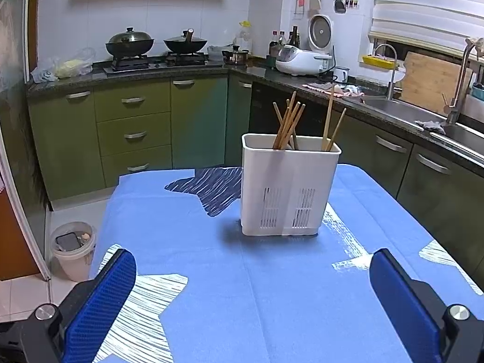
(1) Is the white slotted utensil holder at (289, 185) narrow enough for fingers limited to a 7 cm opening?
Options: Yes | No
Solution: No
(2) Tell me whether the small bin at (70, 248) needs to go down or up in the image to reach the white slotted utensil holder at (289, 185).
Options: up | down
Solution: up
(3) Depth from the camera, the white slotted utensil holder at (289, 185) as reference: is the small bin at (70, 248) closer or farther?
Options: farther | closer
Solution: farther
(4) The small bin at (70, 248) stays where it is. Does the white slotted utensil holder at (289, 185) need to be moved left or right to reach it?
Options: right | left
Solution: left
